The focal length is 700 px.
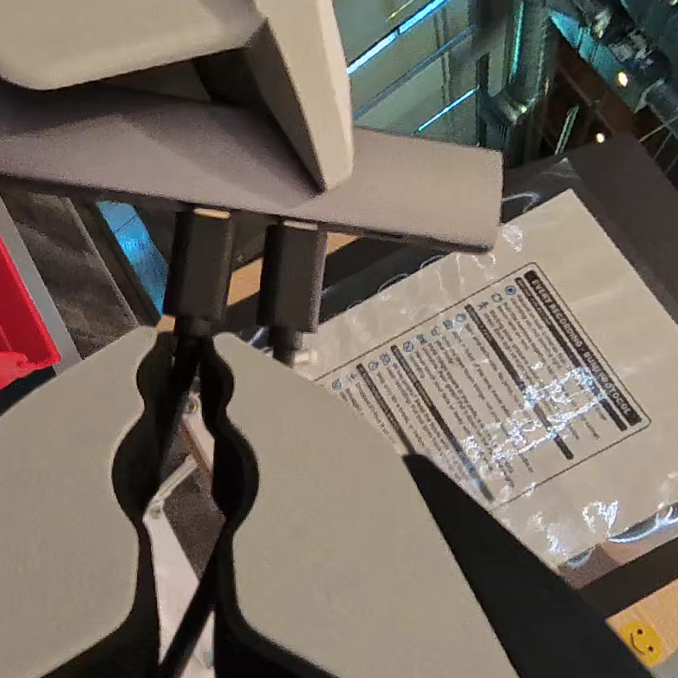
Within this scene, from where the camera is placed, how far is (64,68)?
109 millimetres

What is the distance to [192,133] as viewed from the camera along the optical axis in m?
0.13

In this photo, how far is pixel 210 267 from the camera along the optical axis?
133 mm

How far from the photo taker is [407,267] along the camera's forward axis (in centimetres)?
50.7

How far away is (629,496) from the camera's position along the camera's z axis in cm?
47.2
